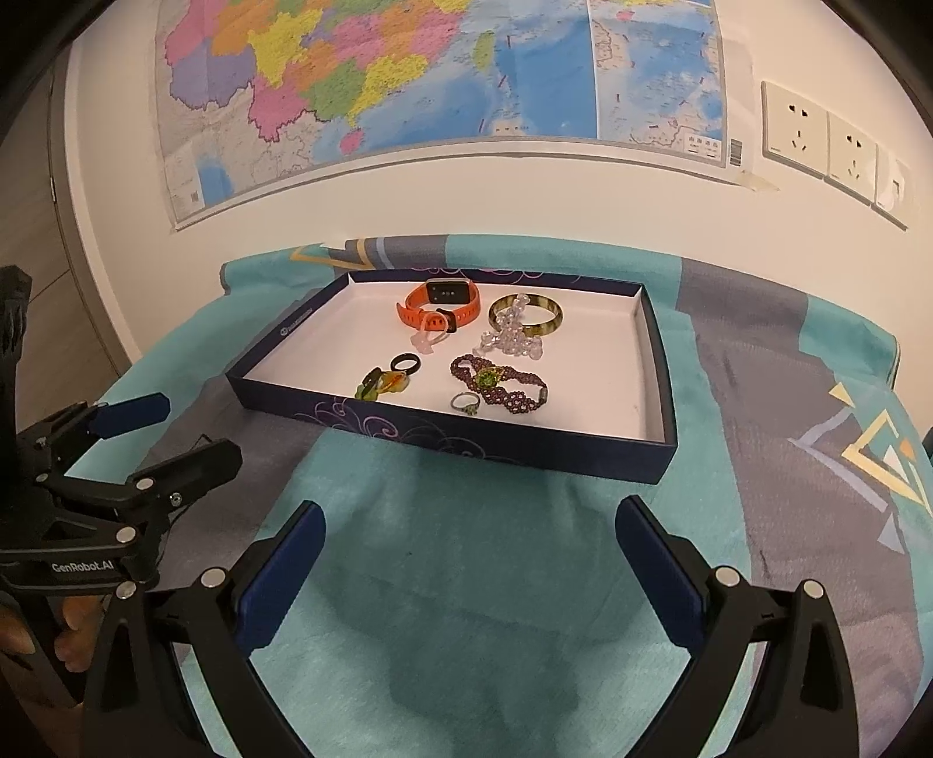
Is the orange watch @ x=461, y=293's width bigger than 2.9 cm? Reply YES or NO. YES.
